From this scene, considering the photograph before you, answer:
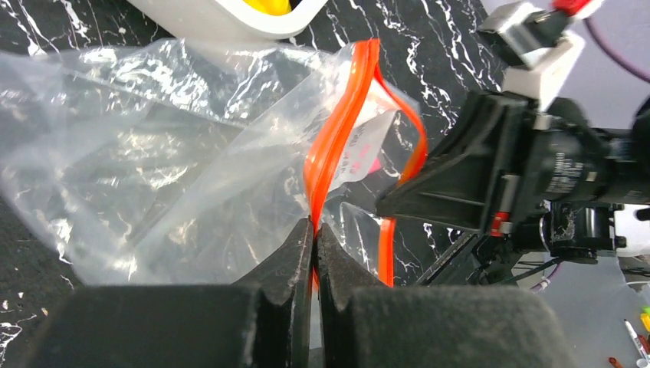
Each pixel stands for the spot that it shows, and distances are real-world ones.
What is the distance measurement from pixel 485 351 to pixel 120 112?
382mm

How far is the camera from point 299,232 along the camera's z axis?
0.13 metres

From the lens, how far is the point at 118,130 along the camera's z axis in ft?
1.08

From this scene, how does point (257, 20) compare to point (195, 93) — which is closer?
point (257, 20)

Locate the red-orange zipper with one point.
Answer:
(337, 130)

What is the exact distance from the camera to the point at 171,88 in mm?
353

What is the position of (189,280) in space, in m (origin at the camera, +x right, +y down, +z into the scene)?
(-0.131, 0.095, 0.335)

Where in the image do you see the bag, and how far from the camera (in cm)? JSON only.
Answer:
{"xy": [153, 153], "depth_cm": 34.1}

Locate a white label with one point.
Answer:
(361, 149)

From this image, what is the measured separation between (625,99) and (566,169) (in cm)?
52.0

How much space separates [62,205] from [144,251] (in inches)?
3.27

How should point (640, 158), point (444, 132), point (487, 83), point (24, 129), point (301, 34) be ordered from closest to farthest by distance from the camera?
point (640, 158) → point (24, 129) → point (301, 34) → point (444, 132) → point (487, 83)

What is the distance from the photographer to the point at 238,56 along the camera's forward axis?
375 mm

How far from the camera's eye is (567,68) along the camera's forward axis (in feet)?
0.70

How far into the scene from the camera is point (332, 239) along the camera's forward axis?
118mm

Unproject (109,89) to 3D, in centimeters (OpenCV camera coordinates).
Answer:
(-21.1, -9.9, 33.0)

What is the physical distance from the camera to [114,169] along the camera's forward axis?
0.33m

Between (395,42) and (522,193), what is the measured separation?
1.195 ft

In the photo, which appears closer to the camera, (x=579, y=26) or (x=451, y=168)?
(x=451, y=168)

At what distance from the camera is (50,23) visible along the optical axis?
323 millimetres
